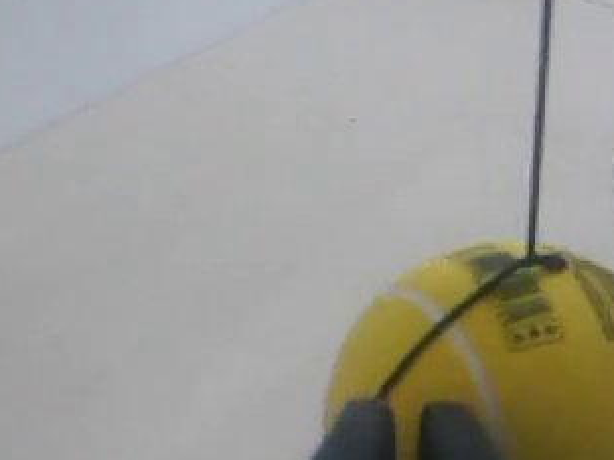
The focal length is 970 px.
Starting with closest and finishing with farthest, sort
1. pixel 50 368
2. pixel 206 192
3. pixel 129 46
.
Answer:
pixel 50 368 → pixel 206 192 → pixel 129 46

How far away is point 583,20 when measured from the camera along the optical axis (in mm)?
811

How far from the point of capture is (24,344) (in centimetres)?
52.4

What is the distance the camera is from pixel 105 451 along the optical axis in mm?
457

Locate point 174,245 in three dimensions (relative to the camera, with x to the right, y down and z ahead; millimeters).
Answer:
(-77, 9, 587)

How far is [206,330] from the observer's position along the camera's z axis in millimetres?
520

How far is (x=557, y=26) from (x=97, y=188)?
1.326ft

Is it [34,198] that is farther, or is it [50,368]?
[34,198]

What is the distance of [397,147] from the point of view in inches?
26.02

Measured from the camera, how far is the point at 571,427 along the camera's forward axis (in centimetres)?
12.5

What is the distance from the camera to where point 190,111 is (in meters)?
0.728

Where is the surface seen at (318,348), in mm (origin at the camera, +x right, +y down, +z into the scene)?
(6, 61, 499)

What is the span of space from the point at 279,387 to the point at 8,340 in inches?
5.92

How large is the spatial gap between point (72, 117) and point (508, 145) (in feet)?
1.037

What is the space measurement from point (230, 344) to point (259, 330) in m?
0.017

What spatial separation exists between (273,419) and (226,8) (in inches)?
17.70

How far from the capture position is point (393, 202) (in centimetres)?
60.4

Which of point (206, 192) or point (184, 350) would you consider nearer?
point (184, 350)

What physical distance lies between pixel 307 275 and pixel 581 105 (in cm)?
26.7

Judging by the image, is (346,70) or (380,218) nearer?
(380,218)

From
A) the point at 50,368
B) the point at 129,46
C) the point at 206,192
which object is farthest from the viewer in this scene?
the point at 129,46

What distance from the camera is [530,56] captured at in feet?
2.496

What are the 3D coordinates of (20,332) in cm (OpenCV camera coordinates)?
(-14.9, 5.4, 53.2)
